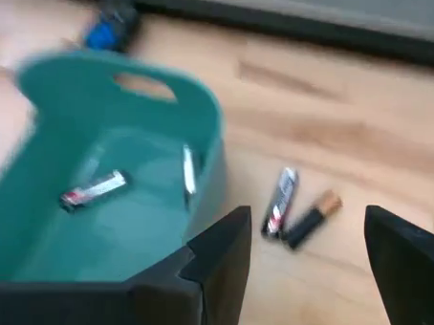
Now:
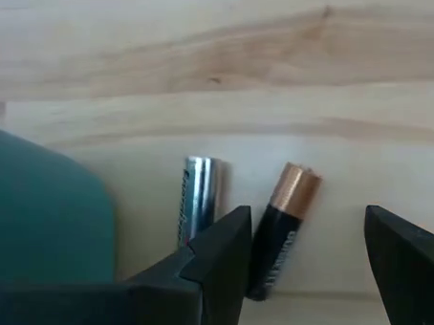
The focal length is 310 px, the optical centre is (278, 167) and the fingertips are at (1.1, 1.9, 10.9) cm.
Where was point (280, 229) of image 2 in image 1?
[314, 220]
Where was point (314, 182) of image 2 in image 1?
[339, 199]
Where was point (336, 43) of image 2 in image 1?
[363, 140]
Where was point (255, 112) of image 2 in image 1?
[318, 160]
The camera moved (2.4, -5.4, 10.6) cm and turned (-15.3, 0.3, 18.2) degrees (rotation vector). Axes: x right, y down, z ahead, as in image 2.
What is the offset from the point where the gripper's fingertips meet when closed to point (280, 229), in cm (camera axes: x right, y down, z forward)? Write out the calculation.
In image 1: (314, 220)
Lens distortion: small
Corrected for the turn = (314, 220) rotated by (15.3, -0.3, -18.2) degrees = (314, 124)
Parallax in y = 124 − 229 = -105 px
Pixels from centre = 124 − 167 = -43 px
Depth = (focal length × move down − pixels from centre × move ahead) ÷ parallax = (310 × (-5.4) − (-43) × 10.6) ÷ (-105) = (-1674 − (-455.8)) ÷ (-105) = -1218.2 ÷ (-105) = 11.6 cm
Right of the camera = (x − centre x) × depth ÷ focal length = (280 − 278) × 11.6 ÷ 310 = 0.1 cm
Down from the camera = (y − centre y) × depth ÷ focal length = (229 − 167) × 11.6 ÷ 310 = 2.3 cm
From the fingertips = (right, down, depth) − fingertips = (0.1, 2.3, 11.6) − (1.1, 1.9, 10.9) = (-1.0, 0.4, 0.7) cm
Would the fingertips close on that exact spot? yes
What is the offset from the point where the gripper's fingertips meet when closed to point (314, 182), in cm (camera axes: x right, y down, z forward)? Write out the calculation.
In image 1: (339, 199)
Lens distortion: small
Corrected for the turn = (339, 199) rotated by (15.3, -0.3, -18.2) degrees = (332, 96)
Parallax in y = 96 − 182 = -86 px
Pixels from centre = 96 − 167 = -71 px
Depth = (focal length × move down − pixels from centre × move ahead) ÷ parallax = (310 × (-5.4) − (-71) × 10.6) ÷ (-86) = (-1674 − (-752.6)) ÷ (-86) = -921.4 ÷ (-86) = 10.7 cm
Right of the camera = (x − centre x) × depth ÷ focal length = (314 − 278) × 10.7 ÷ 310 = 1.2 cm
Down from the camera = (y − centre y) × depth ÷ focal length = (182 − 167) × 10.7 ÷ 310 = 0.5 cm
From the fingertips = (right, down, depth) − fingertips = (1.2, 0.5, 10.7) − (1.1, 1.9, 10.9) = (0.1, -1.4, -0.2) cm
Would the fingertips close on that exact spot? maybe
